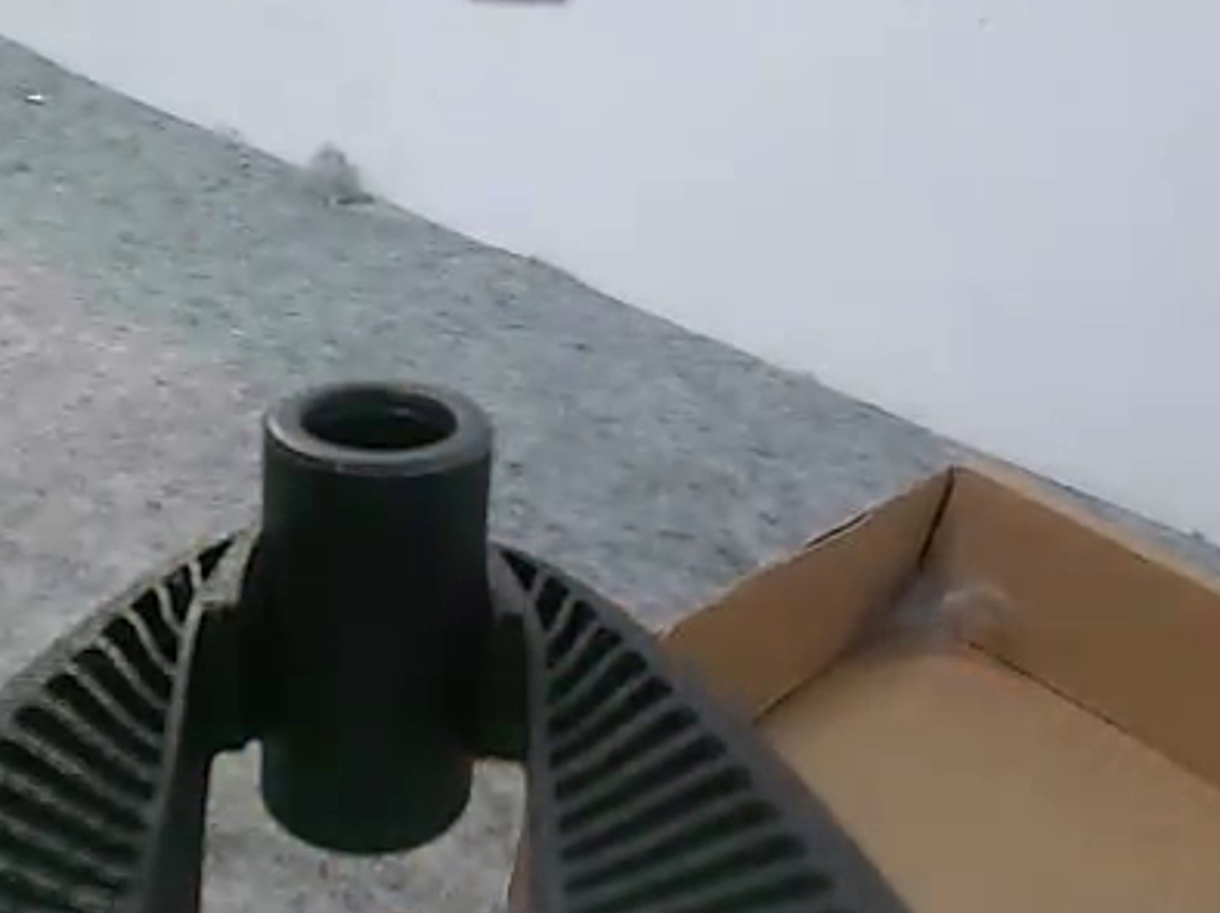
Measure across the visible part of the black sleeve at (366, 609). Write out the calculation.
True size ≈ 4.0 cm
Edges: (362, 381), (371, 852)
Apparent size = √((371 − 362)² + (852 − 381)²) = 471 px
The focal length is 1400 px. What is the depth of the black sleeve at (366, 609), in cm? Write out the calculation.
Depth = focal length × true size / apparent size = 1400 × 4.0 / 471 = 11.9 cm
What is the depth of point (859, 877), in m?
0.082
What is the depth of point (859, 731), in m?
0.303
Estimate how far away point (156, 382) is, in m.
0.385
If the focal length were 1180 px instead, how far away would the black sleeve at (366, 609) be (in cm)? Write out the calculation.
Depth = focal length × true size / apparent size = 1180 × 4.0 / 471 = 10.0 cm
